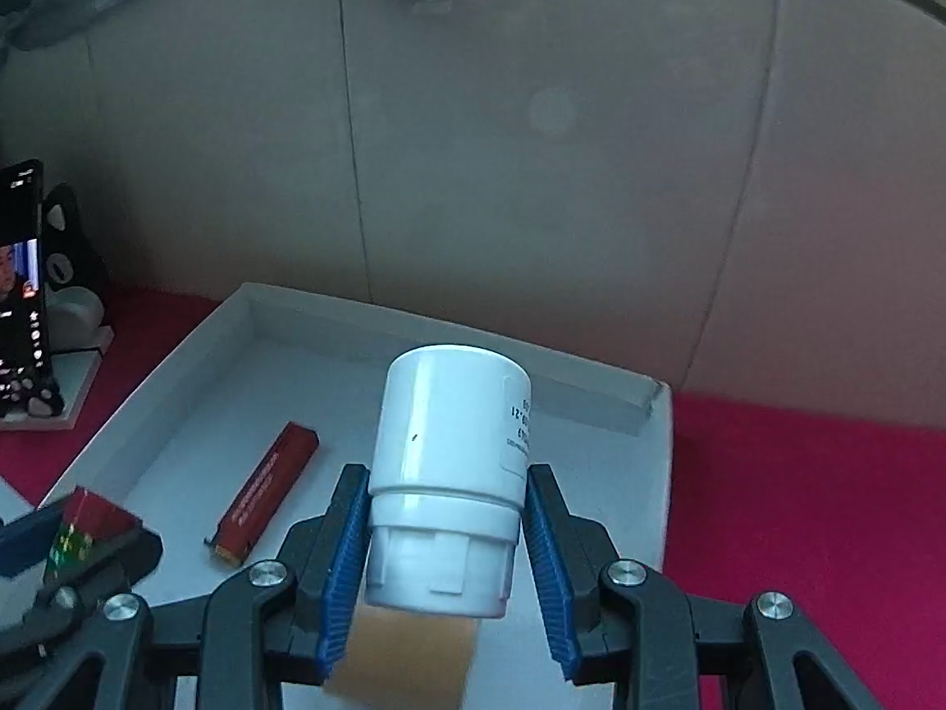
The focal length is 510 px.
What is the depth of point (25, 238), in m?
0.234
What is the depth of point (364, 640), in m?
0.142
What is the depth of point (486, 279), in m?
0.275
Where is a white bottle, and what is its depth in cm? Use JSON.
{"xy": [449, 466], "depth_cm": 9.9}
